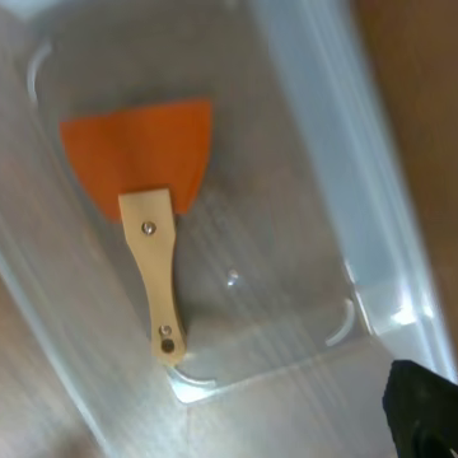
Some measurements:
Question: Gripper needs to face the scraper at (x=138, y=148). What's the shift across and up/down?
Options: 3 centimeters to the right / 1 centimeter up | 3 centimeters to the left / 1 centimeter up
Answer: 3 centimeters to the left / 1 centimeter up

